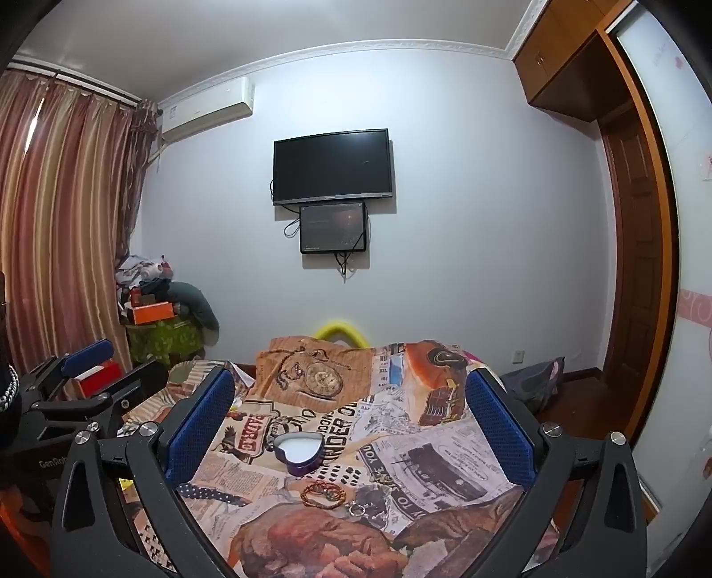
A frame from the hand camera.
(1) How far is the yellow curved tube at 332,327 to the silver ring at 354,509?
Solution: 142 cm
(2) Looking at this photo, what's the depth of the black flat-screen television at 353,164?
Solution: 149 cm
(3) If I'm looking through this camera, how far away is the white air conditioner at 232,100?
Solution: 146 cm
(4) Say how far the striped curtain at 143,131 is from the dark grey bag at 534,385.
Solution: 345 cm
